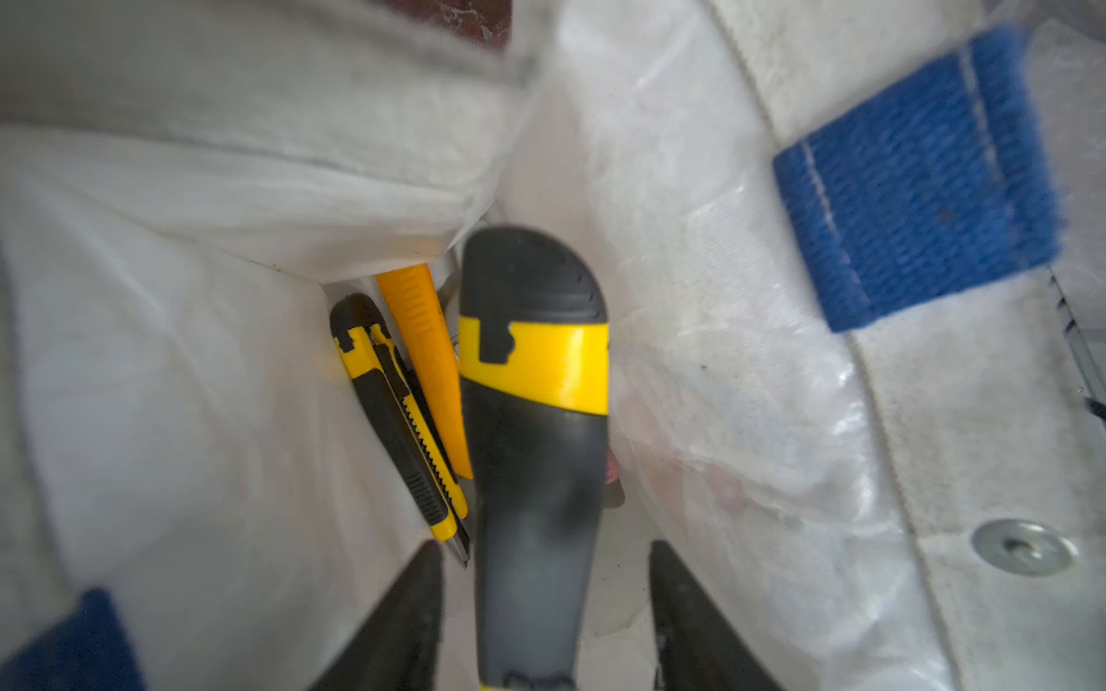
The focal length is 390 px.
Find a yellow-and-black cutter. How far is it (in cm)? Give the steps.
Position in the image: (359, 329)
Opposite edges: (343, 298), (463, 562)
Size in the image = √((463 - 343)² + (562 - 298)²) = 290 px
True size ≈ 15.8 cm
Depth = focal length · true size / size in the image = 390 · 15.8 / 290 = 21.2 cm
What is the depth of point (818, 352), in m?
0.091
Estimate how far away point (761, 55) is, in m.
0.071
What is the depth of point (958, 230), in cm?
6.8
